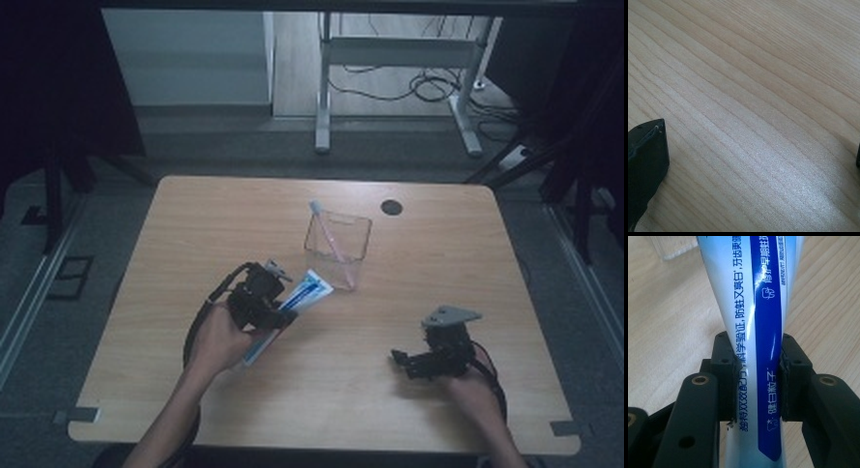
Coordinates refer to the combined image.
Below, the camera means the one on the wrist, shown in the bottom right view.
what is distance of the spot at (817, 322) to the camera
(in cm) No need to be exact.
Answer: From where the picture was taken, the spot at (817, 322) is about 19 cm away.
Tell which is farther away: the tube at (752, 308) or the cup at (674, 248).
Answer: Of the tube at (752, 308) and the cup at (674, 248), the more remote from the camera is the cup.
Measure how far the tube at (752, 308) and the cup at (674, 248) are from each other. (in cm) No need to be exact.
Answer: From the tube at (752, 308) to the cup at (674, 248) it is 15 cm.
